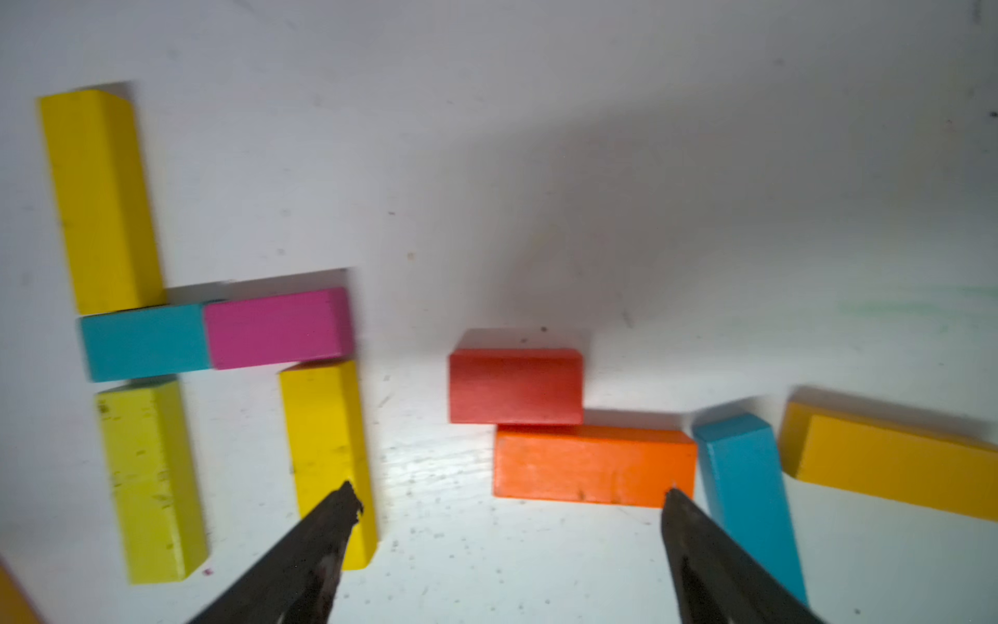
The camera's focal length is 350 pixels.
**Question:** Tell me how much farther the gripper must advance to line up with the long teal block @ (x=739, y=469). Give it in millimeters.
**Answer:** ~48mm

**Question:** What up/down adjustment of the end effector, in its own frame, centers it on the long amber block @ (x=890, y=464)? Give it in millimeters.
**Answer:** 35mm down

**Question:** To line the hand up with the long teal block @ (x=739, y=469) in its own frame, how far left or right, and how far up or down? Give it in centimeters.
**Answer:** 10.7cm to the right, then 4.1cm down

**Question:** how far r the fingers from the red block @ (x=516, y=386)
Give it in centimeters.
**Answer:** ~6.3cm

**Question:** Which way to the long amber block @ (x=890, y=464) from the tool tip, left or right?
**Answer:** right

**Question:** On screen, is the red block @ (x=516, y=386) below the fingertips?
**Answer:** no

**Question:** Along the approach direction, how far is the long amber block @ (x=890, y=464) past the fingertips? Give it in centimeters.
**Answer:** ~4.6cm

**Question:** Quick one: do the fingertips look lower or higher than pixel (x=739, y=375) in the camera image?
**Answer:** lower

